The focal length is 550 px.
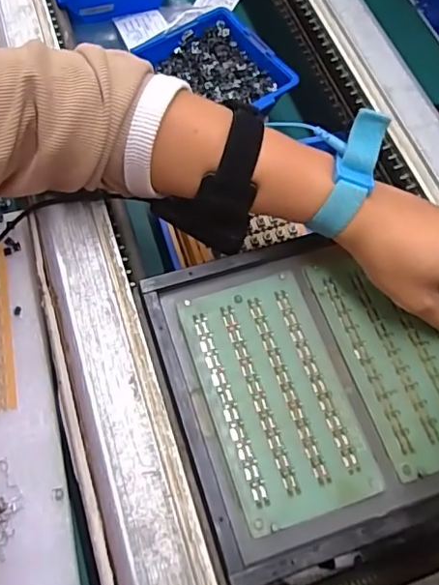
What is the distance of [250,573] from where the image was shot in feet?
1.062

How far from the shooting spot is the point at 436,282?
0.337 metres

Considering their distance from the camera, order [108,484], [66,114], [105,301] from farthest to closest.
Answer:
[105,301] → [108,484] → [66,114]

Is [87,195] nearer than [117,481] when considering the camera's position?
No

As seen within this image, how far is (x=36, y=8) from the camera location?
1.417 feet

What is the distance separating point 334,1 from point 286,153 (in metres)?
0.241

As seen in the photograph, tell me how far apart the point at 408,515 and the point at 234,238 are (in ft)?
0.613

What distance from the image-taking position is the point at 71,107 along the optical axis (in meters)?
0.290

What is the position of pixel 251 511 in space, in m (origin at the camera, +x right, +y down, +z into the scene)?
(0.016, 0.120, 0.338)

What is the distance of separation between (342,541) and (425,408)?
0.096m

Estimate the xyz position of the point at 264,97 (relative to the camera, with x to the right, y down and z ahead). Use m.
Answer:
(0.043, -0.186, 0.506)

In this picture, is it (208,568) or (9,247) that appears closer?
(208,568)

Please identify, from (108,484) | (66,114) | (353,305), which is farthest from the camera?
(353,305)

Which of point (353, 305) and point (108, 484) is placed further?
point (353, 305)

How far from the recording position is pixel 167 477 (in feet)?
1.076

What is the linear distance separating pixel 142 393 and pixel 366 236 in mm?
164

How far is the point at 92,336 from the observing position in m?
0.342

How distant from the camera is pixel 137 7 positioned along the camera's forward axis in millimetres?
580

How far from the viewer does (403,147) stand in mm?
442

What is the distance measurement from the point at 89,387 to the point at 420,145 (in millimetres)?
307

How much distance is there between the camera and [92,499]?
32.3 cm

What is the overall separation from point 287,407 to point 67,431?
0.134 meters

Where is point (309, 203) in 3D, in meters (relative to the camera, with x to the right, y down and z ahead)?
(0.053, -0.055, 0.333)
